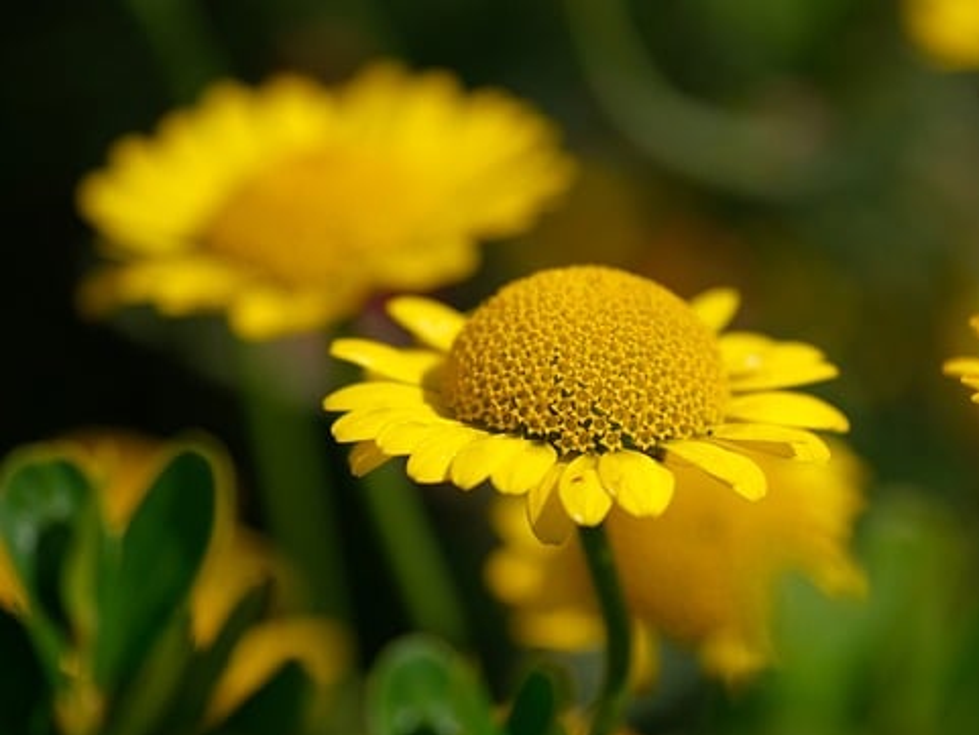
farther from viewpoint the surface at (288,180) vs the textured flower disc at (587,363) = surface at (288,180)
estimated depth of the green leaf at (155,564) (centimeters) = 17.4
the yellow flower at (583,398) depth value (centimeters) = 17.8
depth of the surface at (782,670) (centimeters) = 16.8
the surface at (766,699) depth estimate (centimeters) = 16.7
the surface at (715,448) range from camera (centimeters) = 17.7
